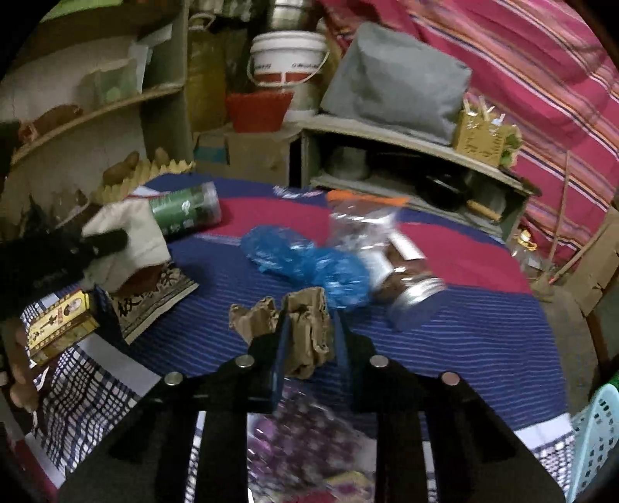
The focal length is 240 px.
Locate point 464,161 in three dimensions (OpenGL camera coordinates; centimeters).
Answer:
(41.6, 25.3, -51.2)

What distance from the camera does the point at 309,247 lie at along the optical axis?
0.192 m

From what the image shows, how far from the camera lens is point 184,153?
63.9 cm

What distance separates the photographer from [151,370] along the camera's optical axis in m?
0.149

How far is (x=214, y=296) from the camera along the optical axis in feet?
0.711

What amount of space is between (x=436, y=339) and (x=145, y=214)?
274mm

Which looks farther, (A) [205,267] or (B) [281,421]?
(A) [205,267]

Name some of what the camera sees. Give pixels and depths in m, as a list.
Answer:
- blue-and-red striped woven tablecloth (464, 329): 0.189 m

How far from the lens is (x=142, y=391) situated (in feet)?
0.437

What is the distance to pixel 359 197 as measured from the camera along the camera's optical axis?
20.7 centimetres

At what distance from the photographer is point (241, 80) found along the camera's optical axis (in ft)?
2.458

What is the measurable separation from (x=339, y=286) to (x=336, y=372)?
6.7cm

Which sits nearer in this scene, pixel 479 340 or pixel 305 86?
pixel 479 340

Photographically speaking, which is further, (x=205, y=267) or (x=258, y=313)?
(x=205, y=267)

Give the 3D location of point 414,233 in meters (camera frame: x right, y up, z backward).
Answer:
(0.136, 0.027, -0.291)

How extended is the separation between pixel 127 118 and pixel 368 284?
3.039 ft

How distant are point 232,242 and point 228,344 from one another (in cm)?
13.6

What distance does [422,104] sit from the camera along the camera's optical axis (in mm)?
531
